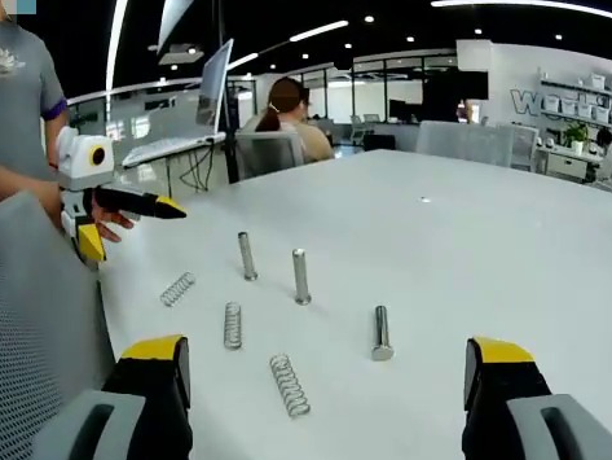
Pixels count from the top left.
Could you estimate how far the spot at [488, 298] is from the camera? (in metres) About 0.231 metres.
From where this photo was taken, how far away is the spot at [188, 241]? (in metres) About 0.429 metres.
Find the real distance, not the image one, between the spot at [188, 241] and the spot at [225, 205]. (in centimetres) About 18.5 centimetres.
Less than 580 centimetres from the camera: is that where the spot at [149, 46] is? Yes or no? Yes.
